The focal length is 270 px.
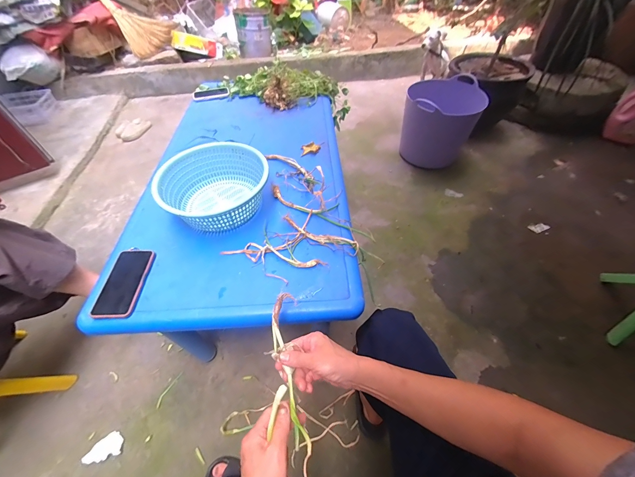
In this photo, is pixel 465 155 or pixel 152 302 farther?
pixel 465 155

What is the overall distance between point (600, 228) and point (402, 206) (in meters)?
0.90

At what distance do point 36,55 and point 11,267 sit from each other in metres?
2.14

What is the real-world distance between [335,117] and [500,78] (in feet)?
3.61

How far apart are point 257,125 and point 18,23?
2.10 metres

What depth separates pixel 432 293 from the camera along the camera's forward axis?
108.2cm

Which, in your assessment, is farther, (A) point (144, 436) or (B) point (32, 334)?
(B) point (32, 334)

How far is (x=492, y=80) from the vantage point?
1.48 metres

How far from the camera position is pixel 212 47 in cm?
224.3

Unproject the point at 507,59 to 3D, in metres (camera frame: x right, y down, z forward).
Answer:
(1.042, -0.983, 1.485)

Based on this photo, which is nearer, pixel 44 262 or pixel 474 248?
pixel 44 262

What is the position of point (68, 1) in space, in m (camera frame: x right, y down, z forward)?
(-1.656, -1.577, 1.805)

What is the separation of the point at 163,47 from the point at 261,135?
1.98m

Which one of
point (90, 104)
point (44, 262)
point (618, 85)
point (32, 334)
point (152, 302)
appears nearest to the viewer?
point (152, 302)

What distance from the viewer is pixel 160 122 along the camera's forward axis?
6.115 feet

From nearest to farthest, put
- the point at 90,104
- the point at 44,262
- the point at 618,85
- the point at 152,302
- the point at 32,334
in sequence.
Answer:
the point at 152,302 < the point at 44,262 < the point at 32,334 < the point at 618,85 < the point at 90,104

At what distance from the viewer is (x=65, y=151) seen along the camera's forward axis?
1.71m

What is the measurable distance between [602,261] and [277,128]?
1428 mm

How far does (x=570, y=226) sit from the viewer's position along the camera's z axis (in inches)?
51.09

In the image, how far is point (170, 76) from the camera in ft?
6.77

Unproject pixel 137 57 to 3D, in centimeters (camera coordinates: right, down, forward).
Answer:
(-139.8, -140.8, 210.5)

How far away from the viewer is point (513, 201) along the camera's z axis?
1377 millimetres

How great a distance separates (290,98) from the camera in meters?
1.06
